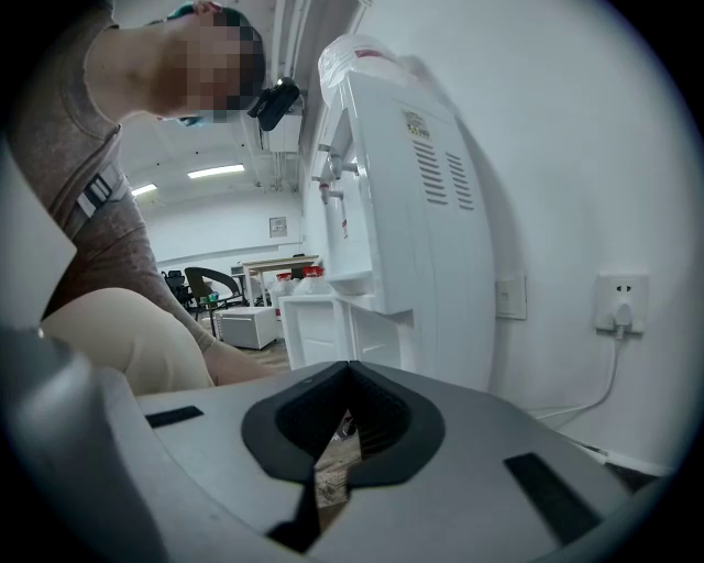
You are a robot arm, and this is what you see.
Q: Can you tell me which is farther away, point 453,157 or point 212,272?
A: point 212,272
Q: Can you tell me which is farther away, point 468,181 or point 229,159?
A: point 229,159
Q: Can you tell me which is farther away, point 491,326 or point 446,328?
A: point 491,326
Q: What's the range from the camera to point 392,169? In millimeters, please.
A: 206
